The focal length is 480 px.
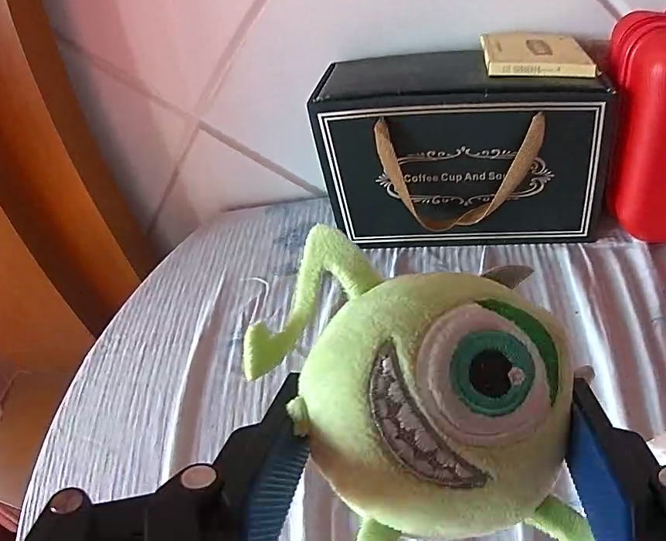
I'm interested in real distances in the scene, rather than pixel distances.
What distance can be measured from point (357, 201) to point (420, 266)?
95 mm

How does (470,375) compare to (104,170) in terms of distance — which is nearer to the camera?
(470,375)

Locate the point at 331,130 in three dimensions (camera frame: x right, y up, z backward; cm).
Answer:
(-0.4, 12.9, -42.9)

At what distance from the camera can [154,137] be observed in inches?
23.50

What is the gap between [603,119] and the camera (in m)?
0.357

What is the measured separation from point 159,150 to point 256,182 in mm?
146

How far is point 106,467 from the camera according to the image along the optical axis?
402 millimetres

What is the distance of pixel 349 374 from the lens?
8.7cm

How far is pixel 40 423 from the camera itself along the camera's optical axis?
701mm

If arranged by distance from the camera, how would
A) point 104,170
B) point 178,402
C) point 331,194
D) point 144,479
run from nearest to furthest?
point 144,479
point 178,402
point 331,194
point 104,170

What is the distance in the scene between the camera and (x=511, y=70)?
37.5 centimetres

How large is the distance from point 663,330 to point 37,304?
80.9 centimetres

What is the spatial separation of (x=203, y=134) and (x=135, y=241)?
181 millimetres

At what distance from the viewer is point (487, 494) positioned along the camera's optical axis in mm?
78

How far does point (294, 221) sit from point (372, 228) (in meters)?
0.131

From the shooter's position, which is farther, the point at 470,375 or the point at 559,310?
the point at 559,310

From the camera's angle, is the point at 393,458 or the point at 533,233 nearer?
the point at 393,458

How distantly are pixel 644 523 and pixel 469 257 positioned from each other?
17.40 inches

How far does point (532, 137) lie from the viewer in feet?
1.235

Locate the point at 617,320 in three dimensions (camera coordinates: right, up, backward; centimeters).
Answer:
(25.9, -4.8, -37.9)

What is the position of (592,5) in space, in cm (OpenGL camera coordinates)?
(27.1, 29.6, -40.4)

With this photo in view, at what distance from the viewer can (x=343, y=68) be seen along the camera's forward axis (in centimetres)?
46.7

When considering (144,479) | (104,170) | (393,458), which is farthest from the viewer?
(104,170)
